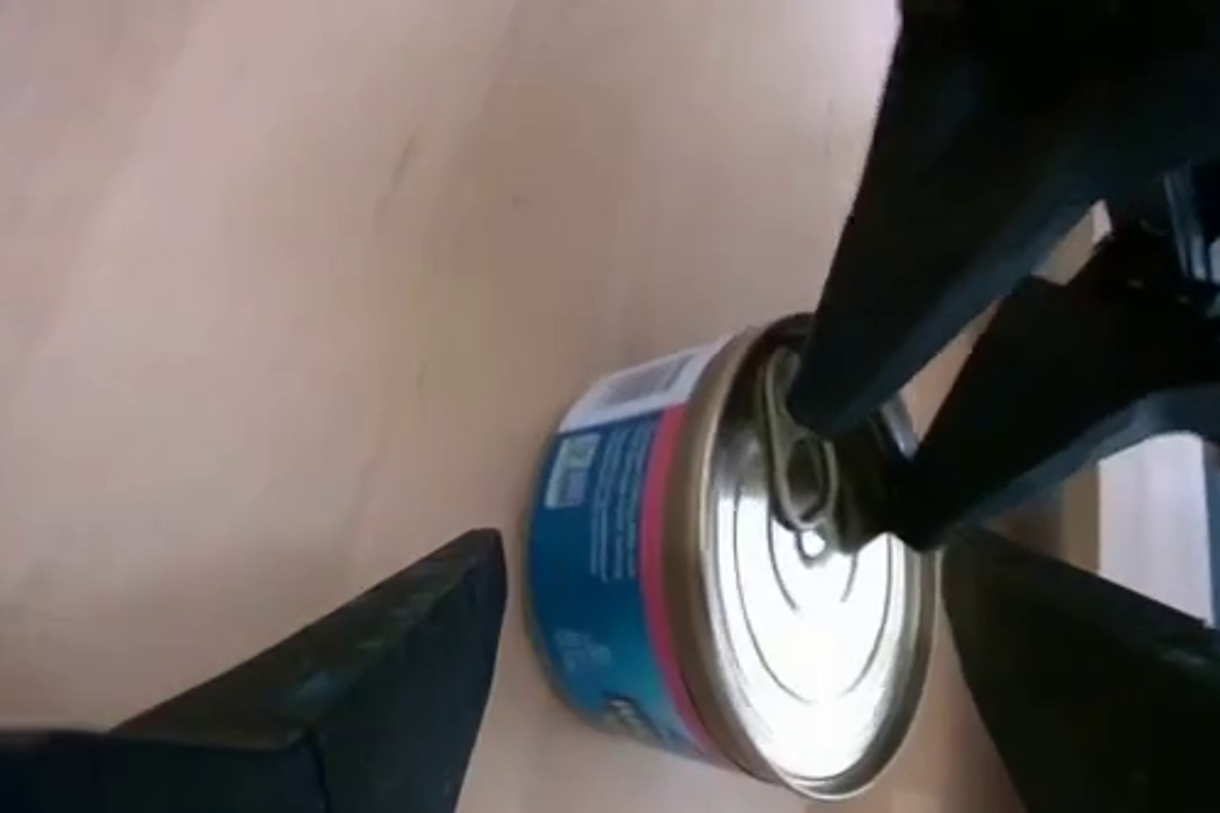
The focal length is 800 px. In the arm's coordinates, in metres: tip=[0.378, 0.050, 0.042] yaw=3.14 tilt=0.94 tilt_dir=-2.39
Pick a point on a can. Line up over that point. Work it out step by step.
Can: at (713, 578)
Spot straight below the gripper: (594, 584)
Offset right in the image ~ 0.009 m
Offset up in the image ~ 0.001 m
Image right, in the arm's axes = (cos(yaw), sin(yaw)) = (cos(3.14), sin(3.14)) = (-1.000, 0.002)
Image up, in the arm's axes = (-sin(yaw), cos(yaw)) = (-0.002, -1.000)
Move = offset right * image right + offset up * image up = 0.009 * (-1.000, 0.002) + 0.001 * (-0.002, -1.000) = (-0.009, -0.001) m
New position = tip + move = (0.378, 0.050) + (-0.009, -0.001) = (0.369, 0.049) m
Length of the move = sqrt((-0.009)**2 + (-0.001)**2) = 0.009 m
Already lined up (within 0.02 m)? 0.009 < 0.02, so yes
